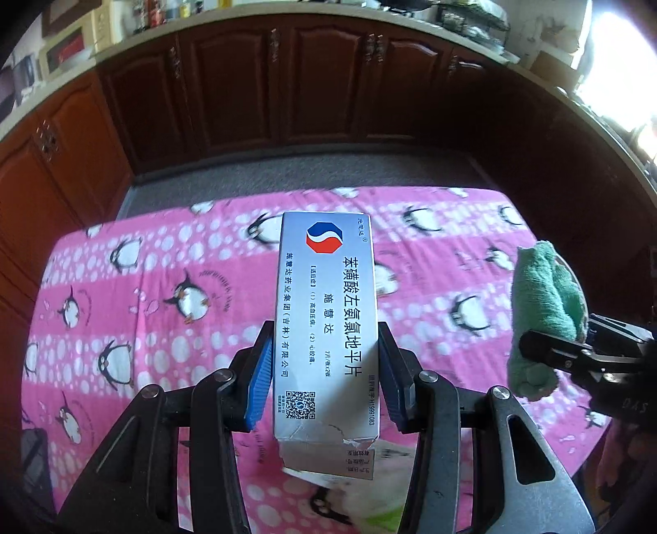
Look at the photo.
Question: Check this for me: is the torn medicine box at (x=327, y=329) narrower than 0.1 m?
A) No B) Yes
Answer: B) Yes

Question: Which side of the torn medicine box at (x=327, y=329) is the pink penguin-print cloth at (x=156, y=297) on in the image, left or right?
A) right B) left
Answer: B) left

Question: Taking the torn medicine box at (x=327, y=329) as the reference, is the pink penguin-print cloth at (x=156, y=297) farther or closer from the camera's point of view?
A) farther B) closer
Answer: A) farther

